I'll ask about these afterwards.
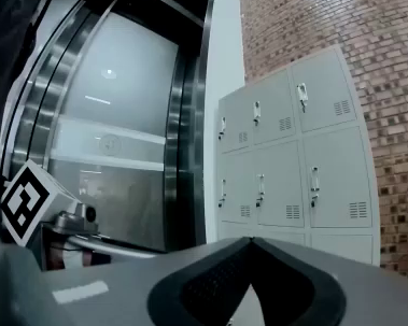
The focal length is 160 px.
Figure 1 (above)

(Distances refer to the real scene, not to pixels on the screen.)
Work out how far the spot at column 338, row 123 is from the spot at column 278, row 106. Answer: Around 0.342 m.
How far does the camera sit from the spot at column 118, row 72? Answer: Around 1.056 m.
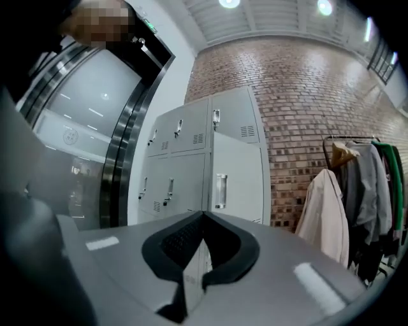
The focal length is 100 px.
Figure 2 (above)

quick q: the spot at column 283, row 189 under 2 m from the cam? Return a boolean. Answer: True
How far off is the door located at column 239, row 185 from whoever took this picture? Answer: Around 0.326 m.
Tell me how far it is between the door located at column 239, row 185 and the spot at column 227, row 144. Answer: Around 0.149 m.
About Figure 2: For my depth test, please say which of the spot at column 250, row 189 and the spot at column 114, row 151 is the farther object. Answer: The spot at column 114, row 151.
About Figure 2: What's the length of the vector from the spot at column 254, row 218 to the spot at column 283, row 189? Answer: Around 0.530 m.
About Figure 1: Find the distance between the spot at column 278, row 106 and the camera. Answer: Around 0.784 m.
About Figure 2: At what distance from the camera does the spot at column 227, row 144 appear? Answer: Around 0.334 m.
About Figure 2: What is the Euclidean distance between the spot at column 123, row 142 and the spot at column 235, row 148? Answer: Around 0.925 m.
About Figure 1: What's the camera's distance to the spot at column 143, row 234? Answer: Around 1.011 m.
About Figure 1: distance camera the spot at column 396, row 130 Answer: Around 0.510 m.
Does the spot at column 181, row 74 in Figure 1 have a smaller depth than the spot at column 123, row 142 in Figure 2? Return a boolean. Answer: False
